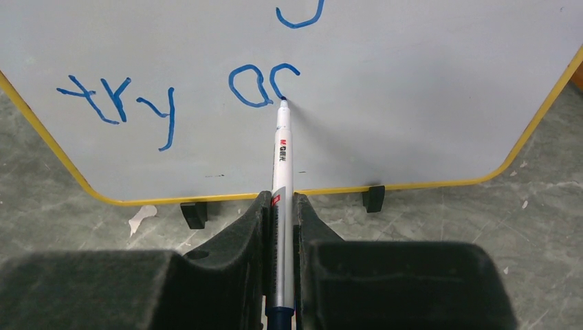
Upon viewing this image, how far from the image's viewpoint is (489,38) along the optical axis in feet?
0.559

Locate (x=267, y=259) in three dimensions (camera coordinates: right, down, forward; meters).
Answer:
(-0.011, 0.036, 0.111)

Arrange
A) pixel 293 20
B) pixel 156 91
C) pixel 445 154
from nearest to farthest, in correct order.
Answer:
pixel 293 20 → pixel 156 91 → pixel 445 154

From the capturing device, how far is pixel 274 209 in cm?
12.8

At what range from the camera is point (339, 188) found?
256mm

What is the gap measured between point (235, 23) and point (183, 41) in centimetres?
3.1

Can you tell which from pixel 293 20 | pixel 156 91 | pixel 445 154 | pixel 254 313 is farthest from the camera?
pixel 445 154

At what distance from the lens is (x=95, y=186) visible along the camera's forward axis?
23.6 cm

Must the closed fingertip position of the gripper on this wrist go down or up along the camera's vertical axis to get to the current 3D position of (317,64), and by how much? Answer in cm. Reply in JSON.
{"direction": "up", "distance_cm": 7.7}

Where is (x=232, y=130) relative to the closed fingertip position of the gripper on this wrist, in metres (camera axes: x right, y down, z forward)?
(-0.039, -0.041, 0.058)

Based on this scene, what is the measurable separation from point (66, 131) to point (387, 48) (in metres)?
0.213

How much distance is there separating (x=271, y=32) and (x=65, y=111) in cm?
14.1

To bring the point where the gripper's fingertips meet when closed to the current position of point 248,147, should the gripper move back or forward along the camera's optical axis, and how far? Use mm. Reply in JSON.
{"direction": "forward", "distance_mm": 69}

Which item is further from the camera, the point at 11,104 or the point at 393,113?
the point at 11,104

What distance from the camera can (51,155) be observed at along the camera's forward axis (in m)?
0.284

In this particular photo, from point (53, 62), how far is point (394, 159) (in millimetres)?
231

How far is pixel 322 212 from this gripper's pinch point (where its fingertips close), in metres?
0.139

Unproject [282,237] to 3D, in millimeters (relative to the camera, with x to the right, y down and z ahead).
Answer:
(-6, 29, 117)

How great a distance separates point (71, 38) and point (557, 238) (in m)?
0.418

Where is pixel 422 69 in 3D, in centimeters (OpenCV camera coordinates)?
(7.7, -5.8, 18.2)

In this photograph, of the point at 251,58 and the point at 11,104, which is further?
the point at 11,104

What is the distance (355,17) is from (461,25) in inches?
2.38

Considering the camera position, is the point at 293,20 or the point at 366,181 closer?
the point at 293,20

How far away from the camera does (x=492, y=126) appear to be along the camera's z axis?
219 millimetres

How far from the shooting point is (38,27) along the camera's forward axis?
0.500 ft

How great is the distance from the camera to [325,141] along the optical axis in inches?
8.62

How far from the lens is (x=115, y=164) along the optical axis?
0.221 metres
